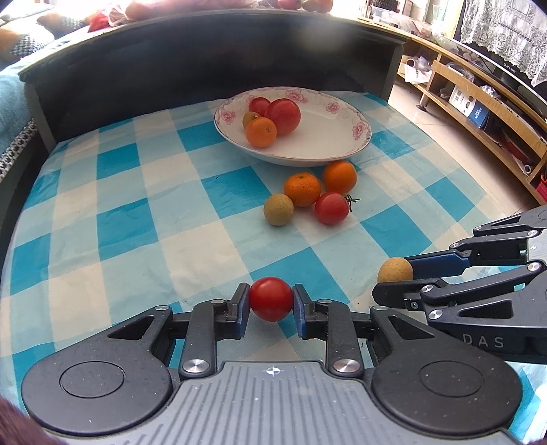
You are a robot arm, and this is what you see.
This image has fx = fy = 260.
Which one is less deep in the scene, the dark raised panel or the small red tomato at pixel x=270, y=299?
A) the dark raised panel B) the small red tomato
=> B
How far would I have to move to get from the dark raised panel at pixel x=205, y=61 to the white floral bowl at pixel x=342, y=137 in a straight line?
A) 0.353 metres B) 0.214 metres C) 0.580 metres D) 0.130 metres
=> B
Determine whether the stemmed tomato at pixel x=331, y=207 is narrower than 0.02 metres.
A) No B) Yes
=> A
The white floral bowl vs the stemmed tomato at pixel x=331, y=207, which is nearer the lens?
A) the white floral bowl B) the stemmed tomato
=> B
